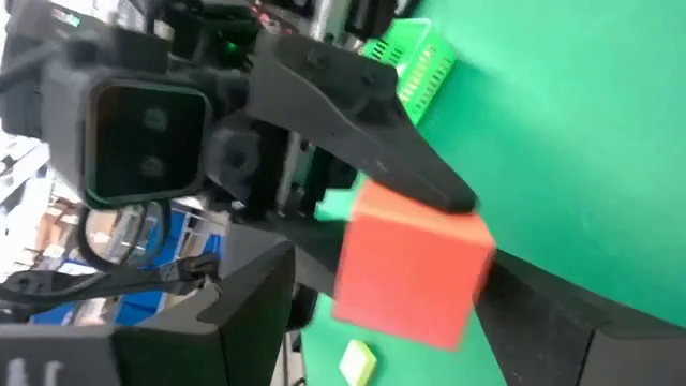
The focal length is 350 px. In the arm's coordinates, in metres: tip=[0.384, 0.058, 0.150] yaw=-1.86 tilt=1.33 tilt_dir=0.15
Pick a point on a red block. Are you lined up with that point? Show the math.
Red block: at (413, 263)
Spot straight below the gripper: (639, 339)
Offset right in the picture ≈ 0.021 m (measured in the arm's xy plane; from this camera angle, the point appears left of the landing spot)
Offset up in the picture ≈ -0.015 m (measured in the arm's xy plane; from this camera angle, the point appears above the landing spot)
Picture right, in the arm's axes = (cos(yaw), sin(yaw)) = (cos(-1.86), sin(-1.86)) = (-0.285, -0.958)
Picture up, in the arm's axes = (-sin(yaw), cos(yaw)) = (0.958, -0.285)
Move = offset right × picture right + offset up × picture up = 0.021 × (-0.285, -0.958) + (-0.015) × (0.958, -0.285) = (-0.020, -0.016) m
New position = tip + move = (0.384, 0.058) + (-0.020, -0.016) = (0.364, 0.042) m
Distance to move = √((-0.020)² + (-0.016)²) = 0.026 m
Lined up (within 0.02 m)? 0.026 ≥ 0.02, so no
